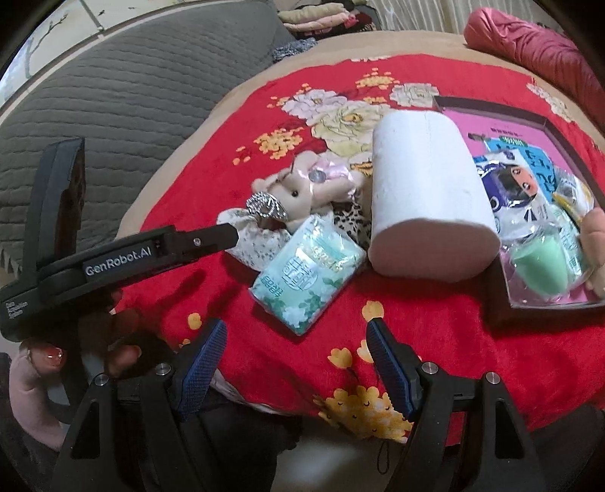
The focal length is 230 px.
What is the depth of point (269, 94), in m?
0.509
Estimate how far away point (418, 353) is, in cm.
13.4
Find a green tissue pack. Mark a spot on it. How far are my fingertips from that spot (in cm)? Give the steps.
Where the fingertips would meet: pixel (300, 323), depth ≈ 12.9 cm
Green tissue pack: pixel (301, 281), depth ≈ 16.1 cm
Forward = object depth - fingertip depth = 16.1 - 12.9 = 3.2 cm
Right of the fingertips ≈ 0.1 cm
Down from the fingertips ≈ -2.1 cm
Straight-line distance = sqrt(forward^2 + right^2 + down^2) = sqrt(3.2^2 + 0.1^2 + (-2.1)^2) = 3.8 cm
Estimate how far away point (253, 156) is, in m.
0.342
